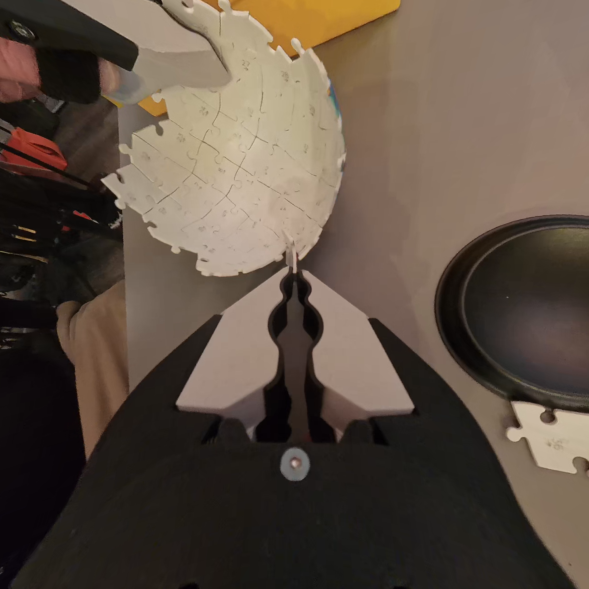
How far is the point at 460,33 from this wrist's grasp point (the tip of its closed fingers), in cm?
18.0

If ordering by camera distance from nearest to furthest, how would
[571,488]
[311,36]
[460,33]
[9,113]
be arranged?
[571,488] < [460,33] < [311,36] < [9,113]

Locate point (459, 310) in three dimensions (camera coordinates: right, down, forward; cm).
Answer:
(8.1, 0.8, 12.2)

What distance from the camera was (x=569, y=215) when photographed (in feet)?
0.38

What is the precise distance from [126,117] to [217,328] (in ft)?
1.26

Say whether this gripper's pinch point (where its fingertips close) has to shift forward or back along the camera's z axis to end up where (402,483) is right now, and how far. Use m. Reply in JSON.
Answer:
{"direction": "back", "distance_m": 0.105}

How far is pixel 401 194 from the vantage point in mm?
154

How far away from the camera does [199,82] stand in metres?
0.14

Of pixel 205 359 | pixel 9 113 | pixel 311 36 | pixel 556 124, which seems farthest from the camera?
pixel 9 113

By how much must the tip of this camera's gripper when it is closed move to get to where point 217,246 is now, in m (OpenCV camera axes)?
(-0.051, -0.017, 0.010)

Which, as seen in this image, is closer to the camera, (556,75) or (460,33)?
(556,75)

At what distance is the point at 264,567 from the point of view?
38mm

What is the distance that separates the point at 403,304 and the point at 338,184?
7.6cm

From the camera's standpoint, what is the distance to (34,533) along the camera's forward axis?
195 millimetres

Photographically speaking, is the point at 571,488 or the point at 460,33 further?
the point at 460,33

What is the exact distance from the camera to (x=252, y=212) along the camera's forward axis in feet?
0.58

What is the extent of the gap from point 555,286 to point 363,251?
0.09 m

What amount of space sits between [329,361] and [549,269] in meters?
0.11

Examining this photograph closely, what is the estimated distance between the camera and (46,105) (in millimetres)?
2395

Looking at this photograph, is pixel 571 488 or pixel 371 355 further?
pixel 571 488

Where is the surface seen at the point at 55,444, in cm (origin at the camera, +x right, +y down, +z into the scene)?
(-22.4, 14.1, 23.3)

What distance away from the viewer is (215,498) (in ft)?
0.15

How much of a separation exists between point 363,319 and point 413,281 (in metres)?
0.07

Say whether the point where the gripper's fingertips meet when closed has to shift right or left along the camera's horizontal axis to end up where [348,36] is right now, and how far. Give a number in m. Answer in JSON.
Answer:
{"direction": "right", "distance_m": 0.041}

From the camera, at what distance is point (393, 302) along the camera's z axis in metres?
0.15

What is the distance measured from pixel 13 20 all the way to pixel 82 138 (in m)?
2.81

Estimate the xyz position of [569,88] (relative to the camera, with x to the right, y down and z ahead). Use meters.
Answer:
(0.139, -0.104, 0.125)
